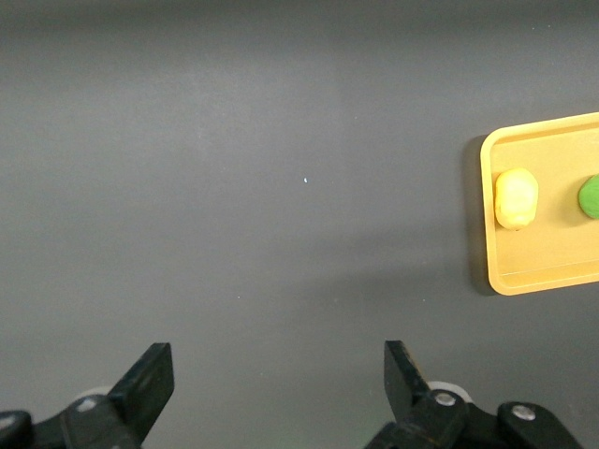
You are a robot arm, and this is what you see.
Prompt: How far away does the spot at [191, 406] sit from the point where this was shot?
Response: 63.5 cm.

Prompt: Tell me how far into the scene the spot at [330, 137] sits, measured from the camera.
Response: 55.4 cm.

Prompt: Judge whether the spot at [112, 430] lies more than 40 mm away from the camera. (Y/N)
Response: Y.

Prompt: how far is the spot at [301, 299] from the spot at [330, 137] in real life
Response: 26.6 cm.

